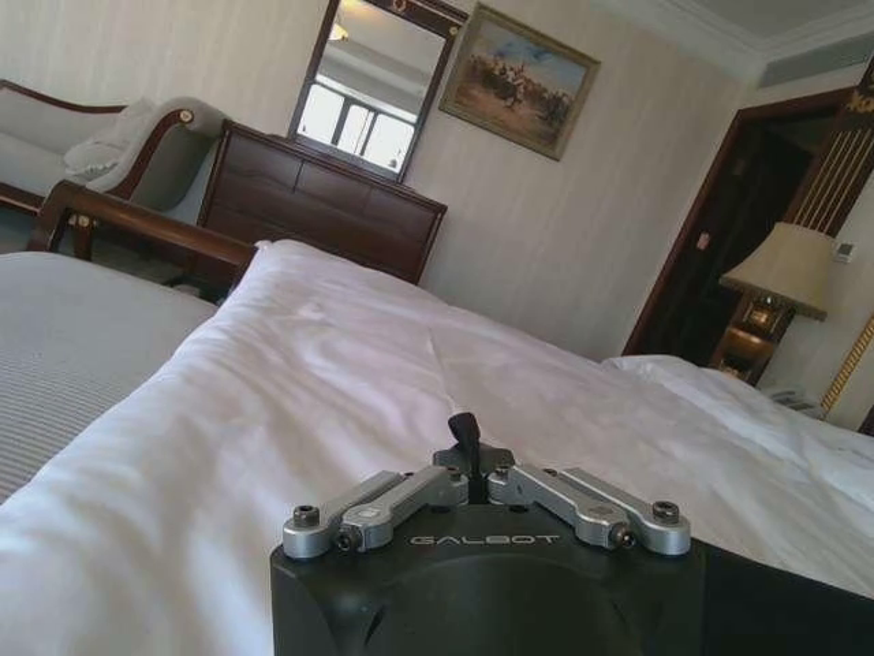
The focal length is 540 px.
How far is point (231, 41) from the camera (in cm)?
288.3
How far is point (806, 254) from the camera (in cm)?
213.9
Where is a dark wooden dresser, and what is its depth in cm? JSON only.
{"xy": [275, 190], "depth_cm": 266.0}
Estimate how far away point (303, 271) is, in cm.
106.1
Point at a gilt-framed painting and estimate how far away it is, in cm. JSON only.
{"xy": [520, 85], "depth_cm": 312.8}
